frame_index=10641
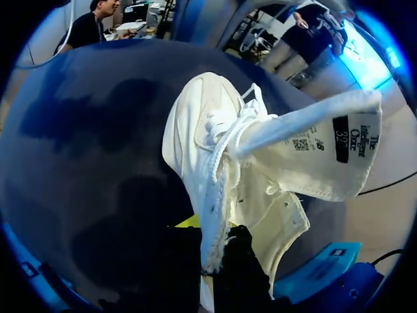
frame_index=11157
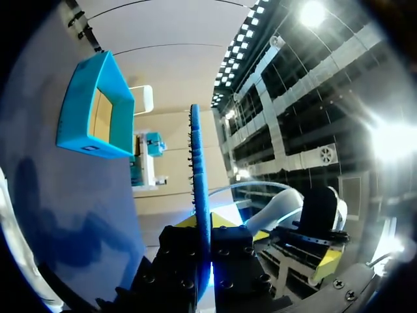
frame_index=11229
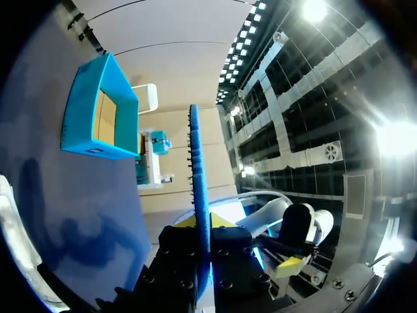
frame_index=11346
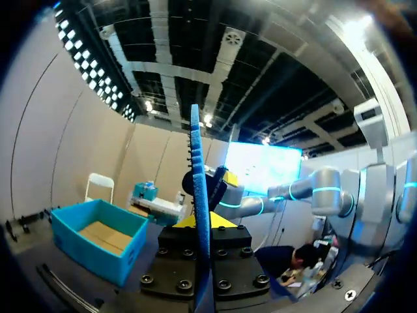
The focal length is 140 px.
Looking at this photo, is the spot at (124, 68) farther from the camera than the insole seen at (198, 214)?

yes

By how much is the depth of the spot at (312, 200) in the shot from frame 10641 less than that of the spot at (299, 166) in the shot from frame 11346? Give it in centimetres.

113.0 centimeters

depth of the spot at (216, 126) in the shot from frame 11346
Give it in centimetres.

658.9 centimeters

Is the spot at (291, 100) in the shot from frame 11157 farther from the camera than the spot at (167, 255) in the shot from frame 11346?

yes

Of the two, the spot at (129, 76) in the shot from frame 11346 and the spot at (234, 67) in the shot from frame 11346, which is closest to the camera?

the spot at (234, 67) in the shot from frame 11346

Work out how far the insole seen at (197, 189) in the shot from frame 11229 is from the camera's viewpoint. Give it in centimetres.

7.6 centimeters

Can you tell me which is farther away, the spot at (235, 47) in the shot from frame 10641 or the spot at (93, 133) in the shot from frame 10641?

the spot at (235, 47) in the shot from frame 10641

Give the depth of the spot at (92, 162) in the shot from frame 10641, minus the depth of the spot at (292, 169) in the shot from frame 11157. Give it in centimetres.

-380.1 centimeters

